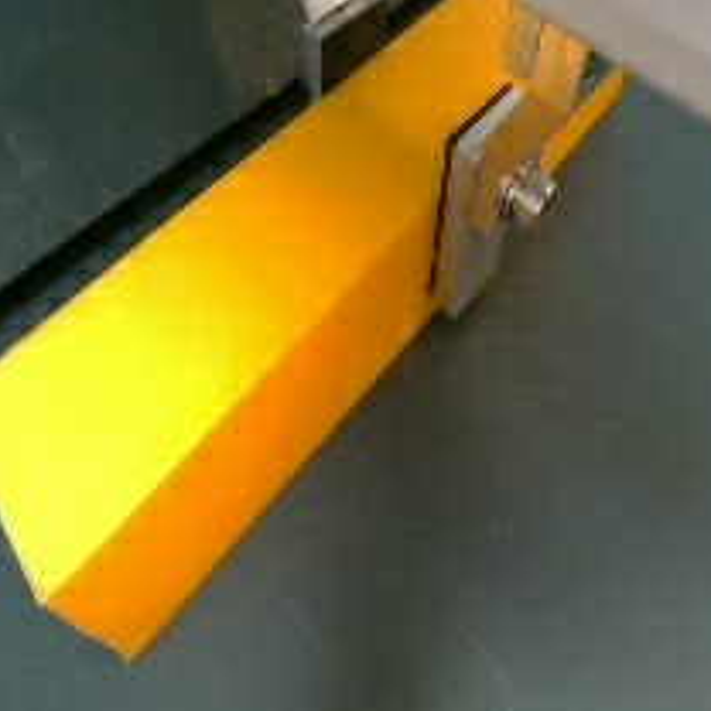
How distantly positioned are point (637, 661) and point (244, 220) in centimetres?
10.5

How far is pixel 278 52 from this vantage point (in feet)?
0.581

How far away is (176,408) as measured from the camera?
92 millimetres

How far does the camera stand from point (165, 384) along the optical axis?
0.094 m

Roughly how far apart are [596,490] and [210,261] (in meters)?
0.095

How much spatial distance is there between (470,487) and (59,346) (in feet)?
0.291

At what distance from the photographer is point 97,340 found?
0.097 metres

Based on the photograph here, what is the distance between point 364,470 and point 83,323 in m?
0.065

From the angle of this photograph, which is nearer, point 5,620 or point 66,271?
point 5,620

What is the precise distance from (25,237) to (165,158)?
4.2 cm

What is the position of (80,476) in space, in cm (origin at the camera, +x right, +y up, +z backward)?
(-4.4, -1.5, -8.7)

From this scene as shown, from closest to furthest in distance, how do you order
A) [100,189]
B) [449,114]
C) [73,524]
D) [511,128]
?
[73,524]
[511,128]
[449,114]
[100,189]

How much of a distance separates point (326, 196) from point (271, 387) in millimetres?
34

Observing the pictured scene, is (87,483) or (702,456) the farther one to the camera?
(702,456)

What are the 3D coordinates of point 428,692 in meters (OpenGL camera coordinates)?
(0.015, -0.050, -0.108)

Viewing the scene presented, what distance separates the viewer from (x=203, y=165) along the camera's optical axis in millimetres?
176

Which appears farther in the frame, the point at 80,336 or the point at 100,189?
the point at 100,189

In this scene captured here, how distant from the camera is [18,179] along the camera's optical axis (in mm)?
143

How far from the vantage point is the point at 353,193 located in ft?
0.374

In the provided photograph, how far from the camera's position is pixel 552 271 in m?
0.153

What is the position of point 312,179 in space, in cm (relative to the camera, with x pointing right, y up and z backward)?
(-0.9, 2.9, -11.5)

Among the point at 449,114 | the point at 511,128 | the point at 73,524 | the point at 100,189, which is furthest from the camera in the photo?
the point at 100,189

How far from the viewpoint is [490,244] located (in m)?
0.125
